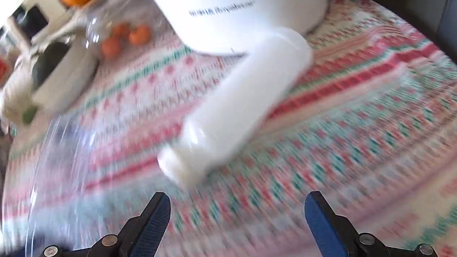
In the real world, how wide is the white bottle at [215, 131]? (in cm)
4.7 cm
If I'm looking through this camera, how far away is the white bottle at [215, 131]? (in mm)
171 mm
